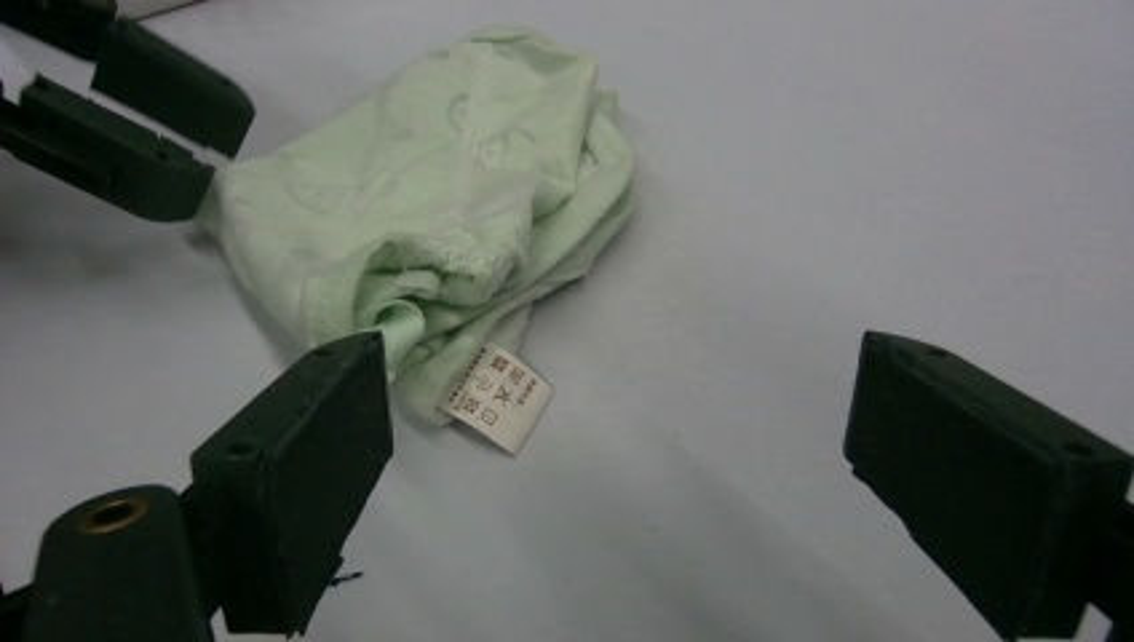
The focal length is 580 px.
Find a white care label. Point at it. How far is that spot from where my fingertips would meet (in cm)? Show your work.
Where the fingertips would meet: at (611, 354), depth: about 11.2 cm
White care label: at (496, 397), depth: about 13.7 cm
Forward = object depth - fingertip depth = 13.7 - 11.2 = 2.5 cm
Right of the fingertips: about -2.5 cm
Down from the fingertips: about 1.2 cm
Total distance = sqrt(forward^2 + right^2 + down^2) = sqrt(2.5^2 + (-2.5)^2 + 1.2^2) = 3.7 cm
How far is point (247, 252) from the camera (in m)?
0.147
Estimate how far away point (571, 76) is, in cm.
19.5
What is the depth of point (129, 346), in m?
0.154
